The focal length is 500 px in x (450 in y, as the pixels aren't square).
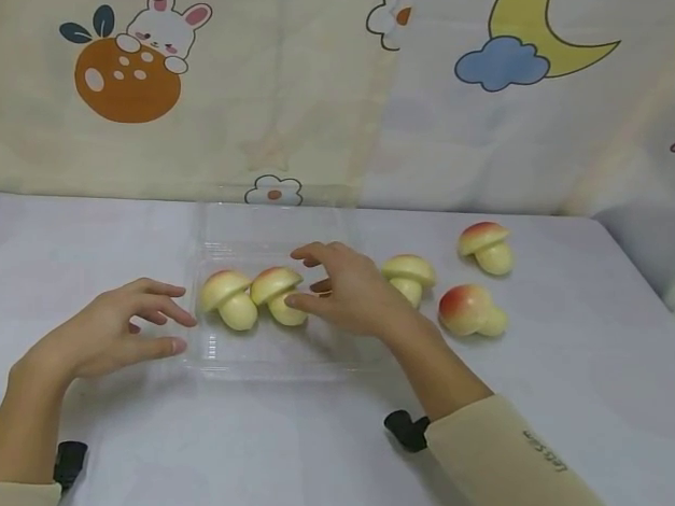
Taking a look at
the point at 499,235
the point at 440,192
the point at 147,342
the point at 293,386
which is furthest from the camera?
the point at 440,192

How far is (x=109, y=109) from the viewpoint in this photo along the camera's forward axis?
0.59 m

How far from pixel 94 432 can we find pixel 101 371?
0.338ft

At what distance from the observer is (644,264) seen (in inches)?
30.55

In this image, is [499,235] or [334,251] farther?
[499,235]

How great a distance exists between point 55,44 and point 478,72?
1.682ft

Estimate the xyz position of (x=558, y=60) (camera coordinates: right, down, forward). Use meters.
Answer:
(0.259, -0.258, 0.637)

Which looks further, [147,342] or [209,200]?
[209,200]

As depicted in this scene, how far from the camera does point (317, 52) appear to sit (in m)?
0.59

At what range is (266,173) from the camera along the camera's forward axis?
733 millimetres

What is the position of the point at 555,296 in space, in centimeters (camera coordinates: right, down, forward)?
(26.8, 5.6, 71.4)

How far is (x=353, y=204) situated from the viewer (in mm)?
801

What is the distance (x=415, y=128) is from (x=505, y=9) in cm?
18.8

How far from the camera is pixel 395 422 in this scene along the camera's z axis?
0.52 m

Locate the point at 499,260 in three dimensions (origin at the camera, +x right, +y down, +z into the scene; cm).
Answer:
(20.4, 0.7, 71.2)

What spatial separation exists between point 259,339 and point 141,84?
1.210 feet

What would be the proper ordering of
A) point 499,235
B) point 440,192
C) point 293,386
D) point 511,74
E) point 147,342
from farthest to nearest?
1. point 440,192
2. point 499,235
3. point 511,74
4. point 293,386
5. point 147,342

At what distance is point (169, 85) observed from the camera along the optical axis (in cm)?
57.2

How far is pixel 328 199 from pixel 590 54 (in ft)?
1.26

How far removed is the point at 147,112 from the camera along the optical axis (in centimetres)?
60.0

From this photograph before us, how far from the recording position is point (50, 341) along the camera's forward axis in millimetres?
409

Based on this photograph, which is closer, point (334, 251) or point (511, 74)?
point (334, 251)

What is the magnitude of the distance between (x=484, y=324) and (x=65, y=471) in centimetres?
45.0
